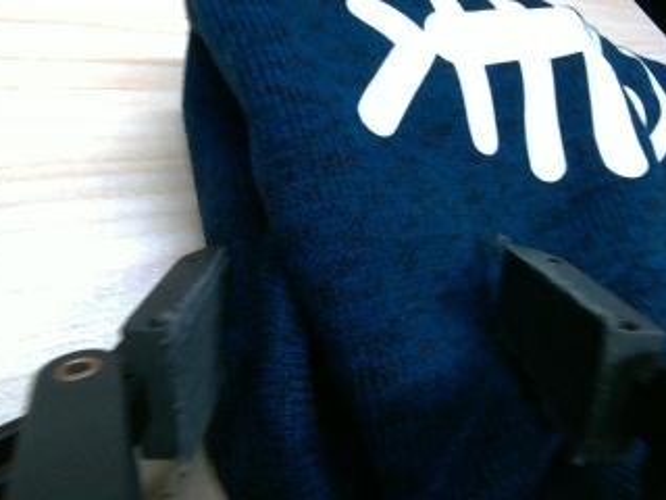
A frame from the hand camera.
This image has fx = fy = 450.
* **farther of the point at (x=146, y=192) and the point at (x=502, y=423):** the point at (x=146, y=192)
* **the point at (x=275, y=30) range from camera:** 8cm
* **lens-to-point at (x=573, y=311) distance:** 7cm
* **measured depth of the point at (x=284, y=338):** 8cm
* **the point at (x=390, y=234) range from camera:** 8cm
* **the point at (x=436, y=88) depth:** 9cm
